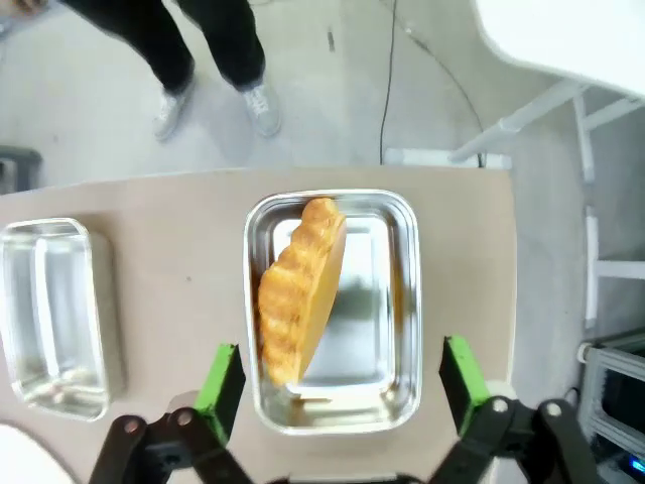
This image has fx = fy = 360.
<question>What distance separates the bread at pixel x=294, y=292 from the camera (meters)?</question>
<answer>The depth is 0.241 meters.</answer>
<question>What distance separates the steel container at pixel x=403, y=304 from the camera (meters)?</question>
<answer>The depth is 0.285 meters.</answer>
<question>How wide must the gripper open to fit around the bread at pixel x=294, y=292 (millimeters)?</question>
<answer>Maybe 57 millimeters.</answer>
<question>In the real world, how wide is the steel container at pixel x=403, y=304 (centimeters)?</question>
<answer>The steel container at pixel x=403, y=304: about 12.6 centimeters.</answer>
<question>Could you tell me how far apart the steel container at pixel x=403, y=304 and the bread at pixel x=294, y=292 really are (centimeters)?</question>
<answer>It's about 9.5 centimeters.</answer>
